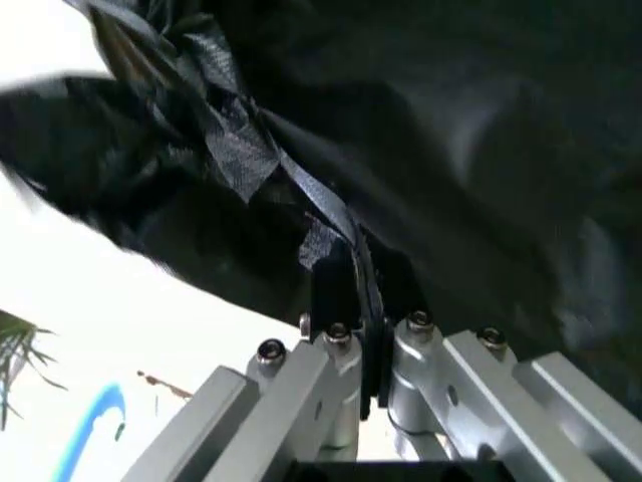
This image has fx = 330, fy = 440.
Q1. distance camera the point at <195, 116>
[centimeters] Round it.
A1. 18

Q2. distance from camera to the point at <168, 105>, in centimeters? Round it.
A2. 18

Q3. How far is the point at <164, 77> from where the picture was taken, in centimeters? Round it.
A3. 17

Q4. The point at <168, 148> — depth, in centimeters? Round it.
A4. 19

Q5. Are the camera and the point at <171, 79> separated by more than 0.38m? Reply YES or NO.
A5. NO

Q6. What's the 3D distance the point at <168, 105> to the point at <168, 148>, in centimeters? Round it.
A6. 2

